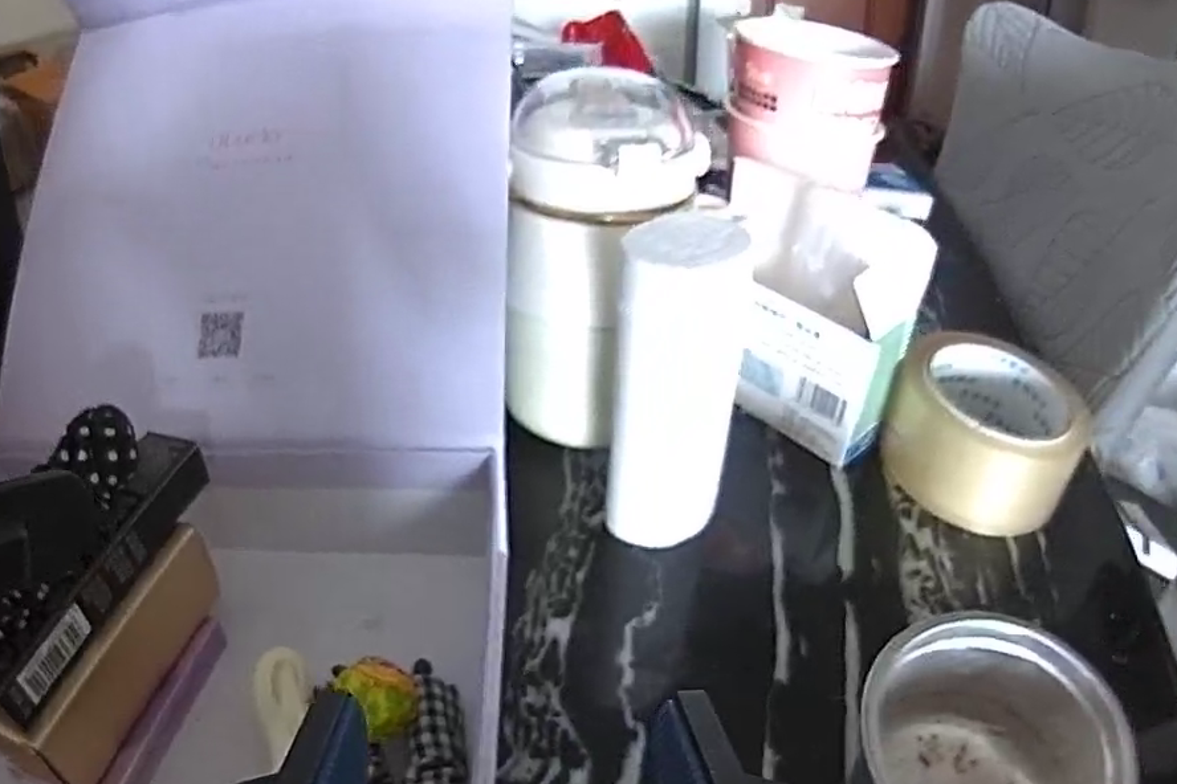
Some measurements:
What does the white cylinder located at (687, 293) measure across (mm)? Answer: Best guess: 45 millimetres.
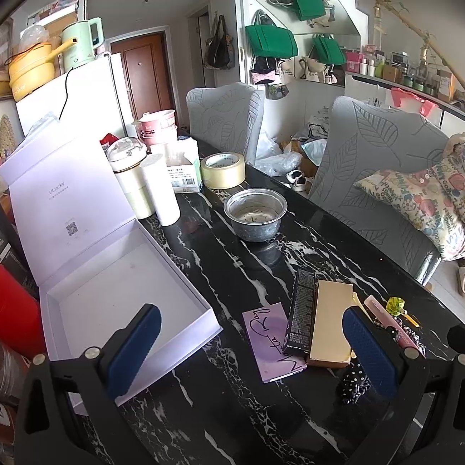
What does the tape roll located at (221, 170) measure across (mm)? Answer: Best guess: 98 millimetres.
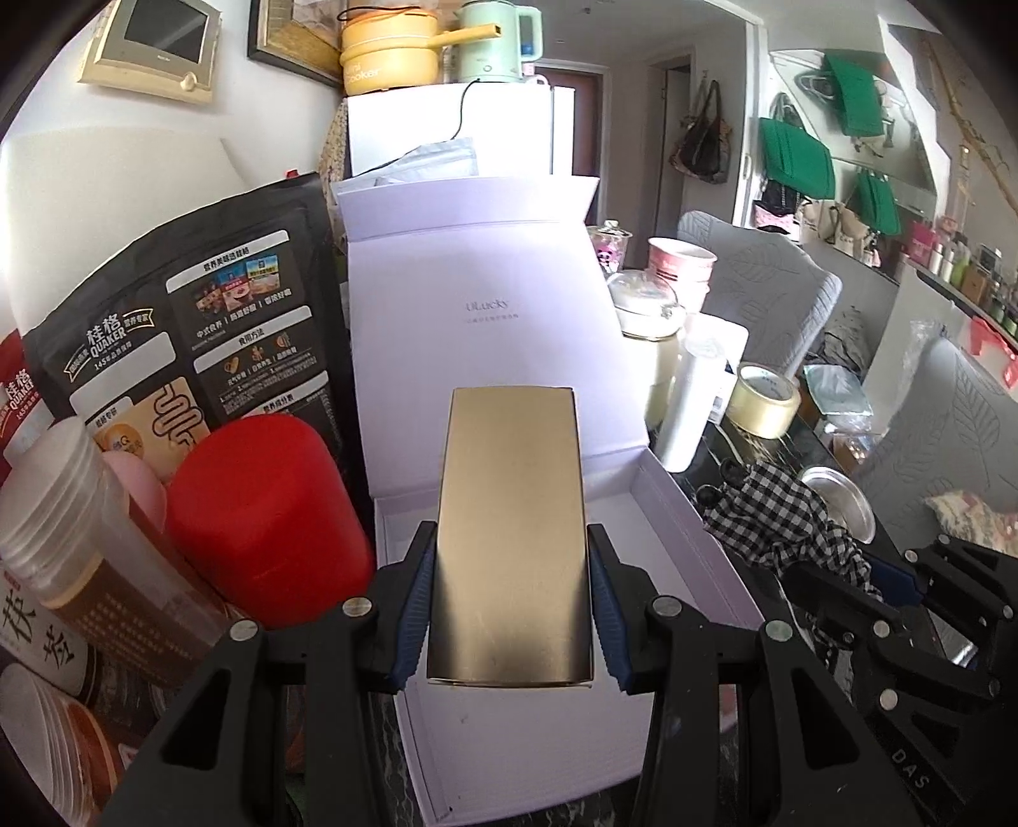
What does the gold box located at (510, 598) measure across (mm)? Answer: Best guess: 43 millimetres.
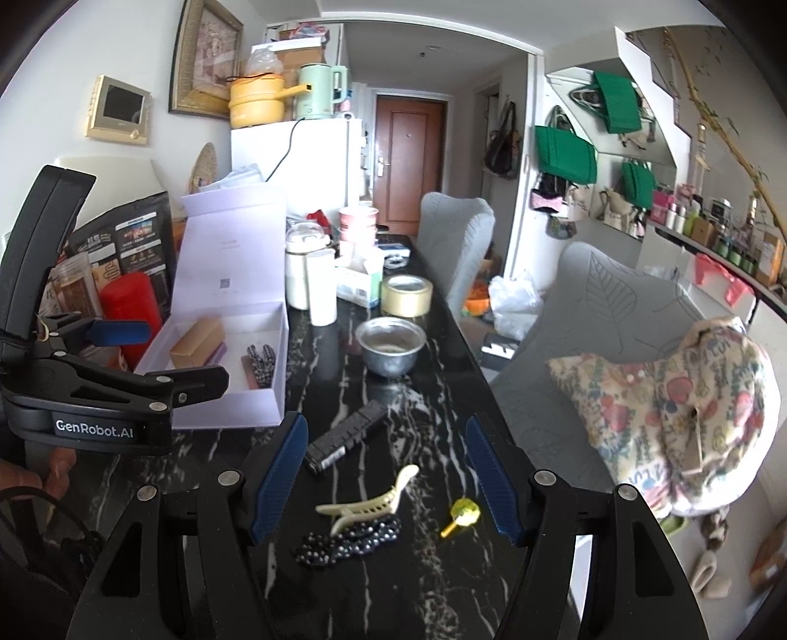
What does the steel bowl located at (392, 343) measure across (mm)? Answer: Best guess: 98 millimetres.
